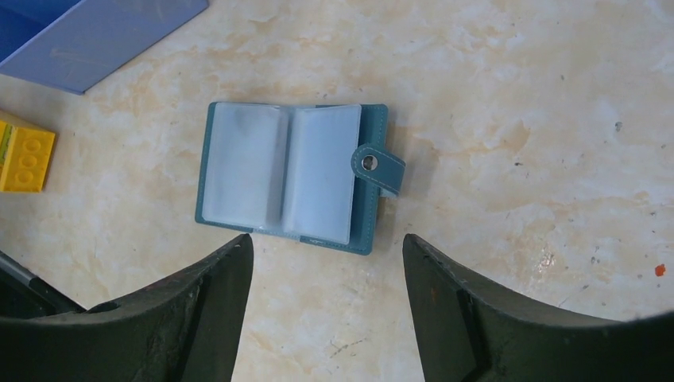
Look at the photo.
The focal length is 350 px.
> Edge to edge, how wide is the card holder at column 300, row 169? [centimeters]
10.0 centimeters
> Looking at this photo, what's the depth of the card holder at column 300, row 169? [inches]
10.1 inches
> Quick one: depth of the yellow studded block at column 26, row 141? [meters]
0.325 meters
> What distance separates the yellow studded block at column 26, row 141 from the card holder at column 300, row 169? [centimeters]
28.1 centimeters
